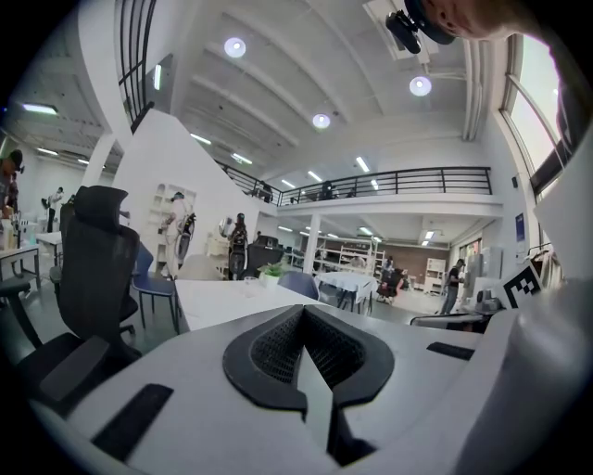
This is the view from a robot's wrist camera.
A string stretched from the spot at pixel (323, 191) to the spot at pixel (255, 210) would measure 2.60 m.
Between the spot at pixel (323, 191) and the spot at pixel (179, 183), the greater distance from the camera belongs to the spot at pixel (323, 191).
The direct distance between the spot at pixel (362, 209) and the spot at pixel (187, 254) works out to 4.59 m.
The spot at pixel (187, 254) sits 2.74 m from the camera.
